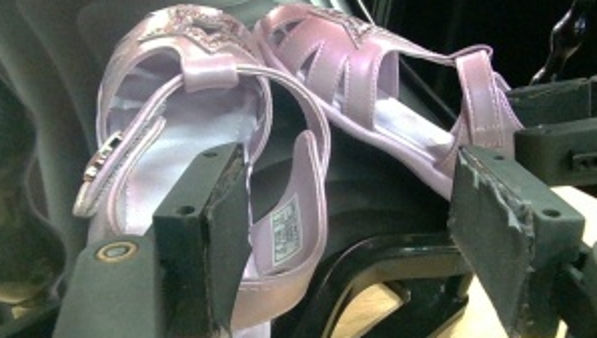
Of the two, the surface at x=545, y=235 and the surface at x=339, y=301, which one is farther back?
the surface at x=339, y=301
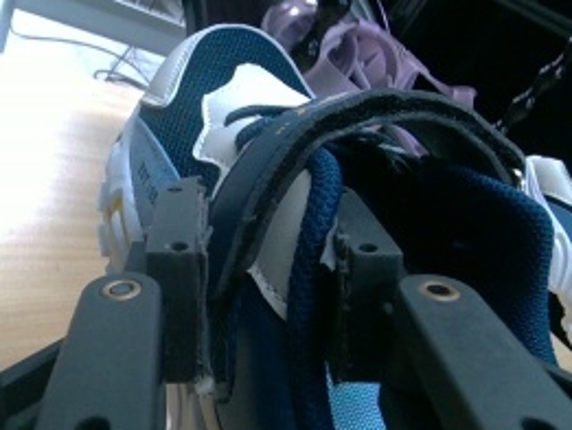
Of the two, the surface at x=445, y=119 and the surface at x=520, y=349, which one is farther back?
the surface at x=445, y=119
